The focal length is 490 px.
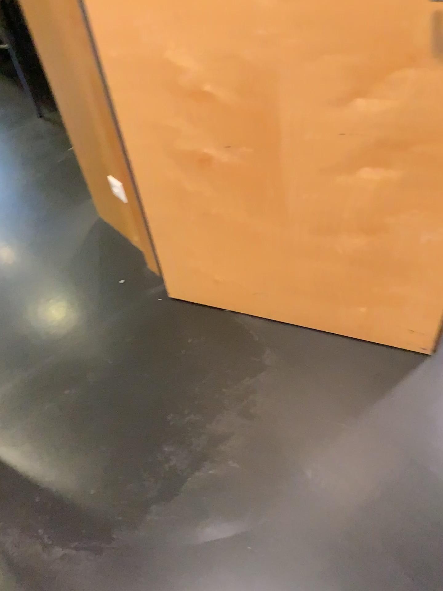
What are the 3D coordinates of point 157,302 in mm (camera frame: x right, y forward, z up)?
(-243, 1869, -50)

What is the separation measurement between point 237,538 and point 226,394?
1.39ft

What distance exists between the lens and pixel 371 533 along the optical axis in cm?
122

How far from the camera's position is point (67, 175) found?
8.57 ft

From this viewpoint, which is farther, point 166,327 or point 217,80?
point 166,327

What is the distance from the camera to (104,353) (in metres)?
1.72

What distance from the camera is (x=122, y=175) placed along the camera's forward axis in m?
1.73

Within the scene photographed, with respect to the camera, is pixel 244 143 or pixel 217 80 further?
pixel 244 143

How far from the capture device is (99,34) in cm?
121

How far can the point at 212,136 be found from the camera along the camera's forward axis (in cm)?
128

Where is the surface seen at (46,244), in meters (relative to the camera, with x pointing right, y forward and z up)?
(-0.79, 2.21, 0.20)

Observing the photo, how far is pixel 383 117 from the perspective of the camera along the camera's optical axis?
1075 millimetres

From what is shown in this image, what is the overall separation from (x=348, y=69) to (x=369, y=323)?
806mm

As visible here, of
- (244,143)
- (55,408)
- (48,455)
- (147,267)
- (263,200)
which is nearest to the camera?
(244,143)

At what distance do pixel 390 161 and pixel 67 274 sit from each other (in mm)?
1393

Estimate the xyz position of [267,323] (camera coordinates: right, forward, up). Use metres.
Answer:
(0.17, 1.73, -0.12)

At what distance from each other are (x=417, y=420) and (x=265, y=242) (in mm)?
677

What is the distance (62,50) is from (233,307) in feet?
3.34

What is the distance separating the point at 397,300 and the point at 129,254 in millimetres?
1127

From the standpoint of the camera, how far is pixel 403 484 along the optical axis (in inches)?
50.7

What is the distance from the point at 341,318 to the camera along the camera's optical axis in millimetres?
1596

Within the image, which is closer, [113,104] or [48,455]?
[113,104]

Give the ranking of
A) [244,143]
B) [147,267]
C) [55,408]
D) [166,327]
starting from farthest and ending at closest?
1. [147,267]
2. [166,327]
3. [55,408]
4. [244,143]
